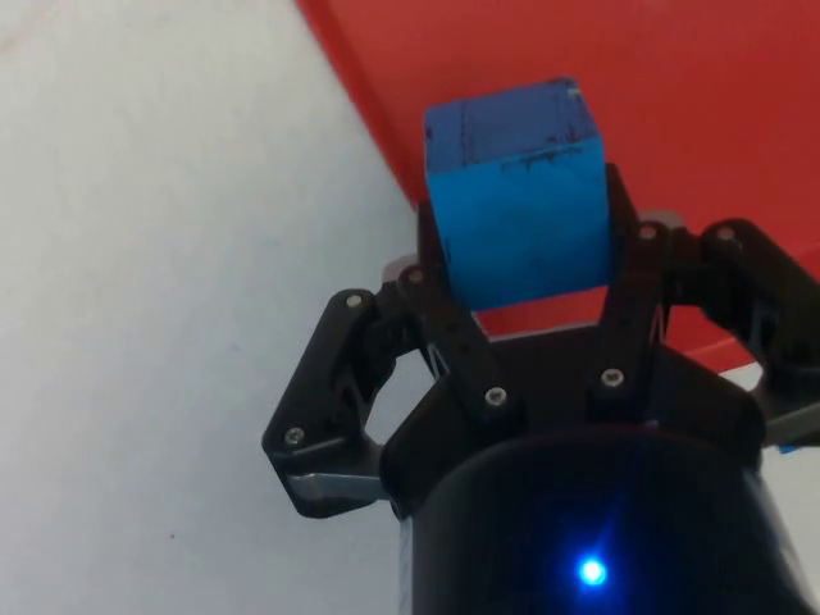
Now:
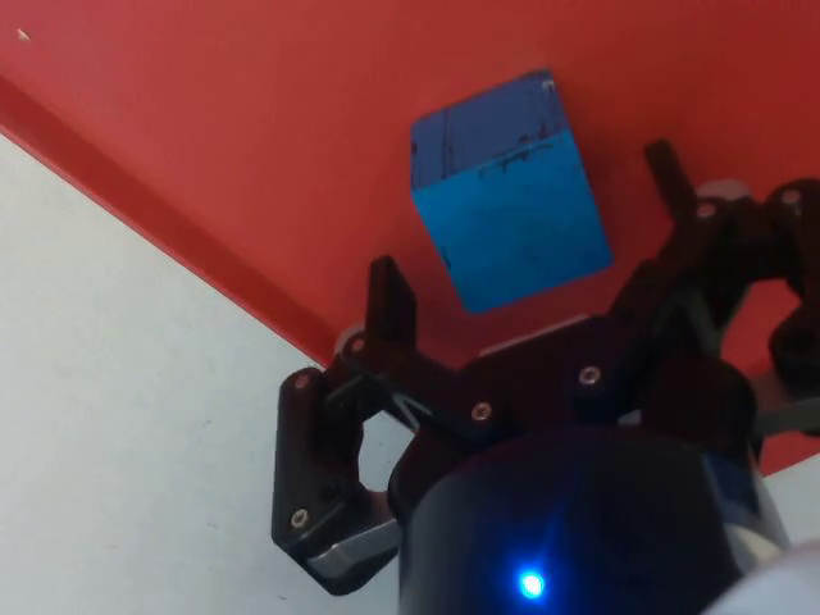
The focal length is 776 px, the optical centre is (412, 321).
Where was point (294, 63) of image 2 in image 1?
out of view
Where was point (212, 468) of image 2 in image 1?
[259, 288]
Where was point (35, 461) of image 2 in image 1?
[97, 245]
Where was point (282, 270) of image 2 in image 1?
[400, 111]
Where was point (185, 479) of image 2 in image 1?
[229, 294]
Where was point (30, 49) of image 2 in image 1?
out of view
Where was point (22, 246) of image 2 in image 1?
[186, 27]
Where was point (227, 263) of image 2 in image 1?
[361, 90]
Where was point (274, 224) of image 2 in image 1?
[411, 67]
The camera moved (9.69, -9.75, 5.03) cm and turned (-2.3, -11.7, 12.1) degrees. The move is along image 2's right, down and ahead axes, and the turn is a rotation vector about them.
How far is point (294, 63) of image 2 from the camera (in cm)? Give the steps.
In image 1: out of view, so can't triangulate
Depth ~ 25.7 cm
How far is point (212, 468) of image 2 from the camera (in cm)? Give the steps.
In image 1: (259, 288)
Lens distortion: small
Without the rotation = (259, 288) rotated by (2.3, 11.7, -12.1) degrees = (411, 274)
Parallax in x = 411 - 212 = 199 px
Pixels from centre = 411 - 412 = -1 px
Depth = (focal length * move right - pixels from centre * move ahead) / parallax = (776 * 9.69 - (-1) * 5.03) / 199 = (7519.44 - (-5.03)) / 199 = 7524.47 / 199 = 37.8 cm
